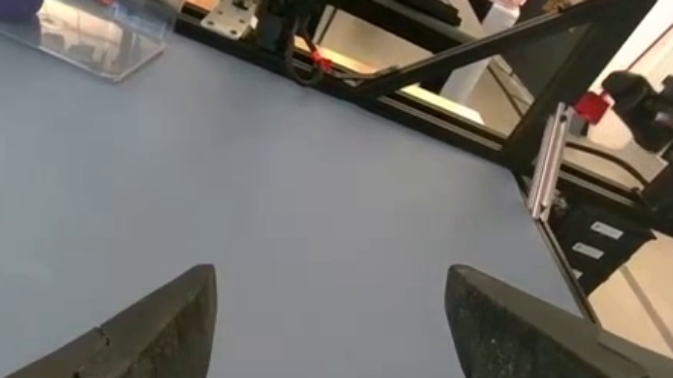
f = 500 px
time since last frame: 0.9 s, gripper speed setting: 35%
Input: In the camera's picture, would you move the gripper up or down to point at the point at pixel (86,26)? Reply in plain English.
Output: Up from the camera's view.
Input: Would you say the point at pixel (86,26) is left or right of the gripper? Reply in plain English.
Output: That's left.
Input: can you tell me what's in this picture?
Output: a robot gripper's two dark fingers reach over a mostly empty grey-blue table, with a clear plastic container at the top left and a black metal frame with cables along the far edge.
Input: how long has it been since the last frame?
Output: it's been 0.9 s since the last frame.
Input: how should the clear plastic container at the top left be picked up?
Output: gently, by its sides
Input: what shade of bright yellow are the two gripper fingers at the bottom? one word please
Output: black
